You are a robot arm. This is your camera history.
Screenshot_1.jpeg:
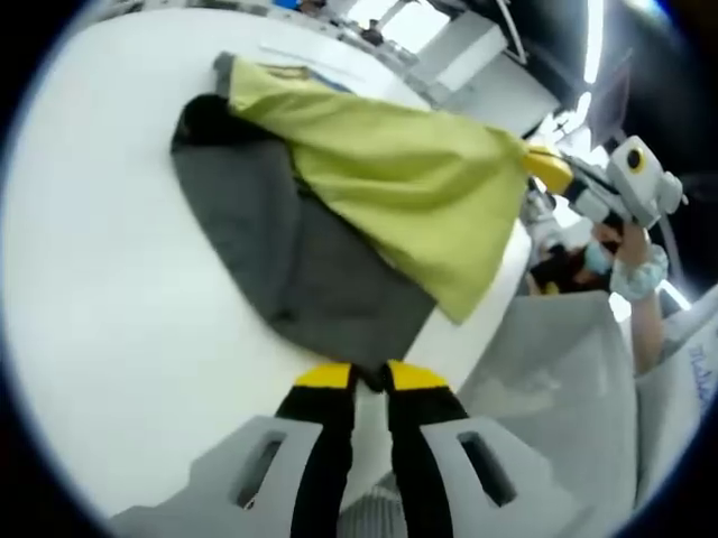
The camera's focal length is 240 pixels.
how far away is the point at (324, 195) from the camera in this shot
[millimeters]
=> 163
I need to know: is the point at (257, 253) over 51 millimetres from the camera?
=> Yes
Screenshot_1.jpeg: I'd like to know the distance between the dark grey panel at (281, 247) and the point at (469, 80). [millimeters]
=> 5283
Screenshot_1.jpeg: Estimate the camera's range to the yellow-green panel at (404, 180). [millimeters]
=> 164
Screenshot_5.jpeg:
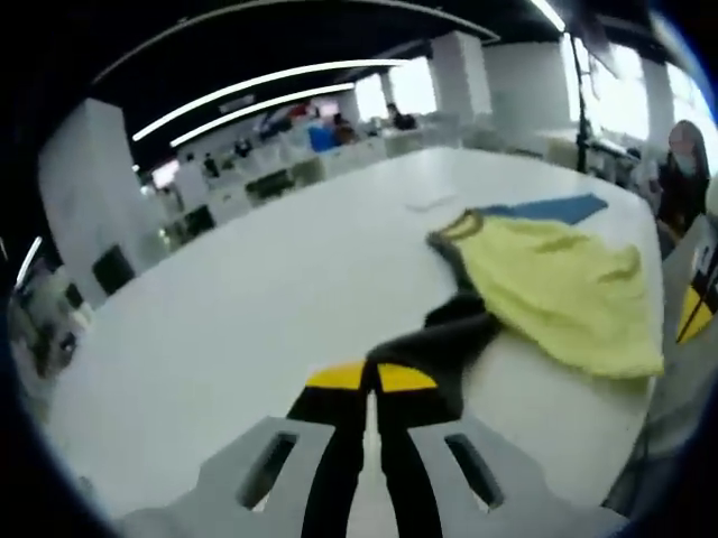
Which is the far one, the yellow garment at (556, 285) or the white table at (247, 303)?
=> white table
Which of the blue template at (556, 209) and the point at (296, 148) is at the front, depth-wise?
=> blue template at (556, 209)
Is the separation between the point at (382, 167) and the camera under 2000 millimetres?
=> Yes
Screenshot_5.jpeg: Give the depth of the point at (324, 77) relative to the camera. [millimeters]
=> 4623
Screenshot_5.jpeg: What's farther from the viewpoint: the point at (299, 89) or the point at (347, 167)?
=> point at (299, 89)
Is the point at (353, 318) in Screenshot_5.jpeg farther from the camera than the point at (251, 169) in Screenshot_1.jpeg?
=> Yes
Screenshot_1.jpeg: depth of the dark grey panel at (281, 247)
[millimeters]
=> 123
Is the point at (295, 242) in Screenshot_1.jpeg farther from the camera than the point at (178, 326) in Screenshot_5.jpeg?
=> No
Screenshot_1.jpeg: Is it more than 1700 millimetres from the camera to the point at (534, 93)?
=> Yes
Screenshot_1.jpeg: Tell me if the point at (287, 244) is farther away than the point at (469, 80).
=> No
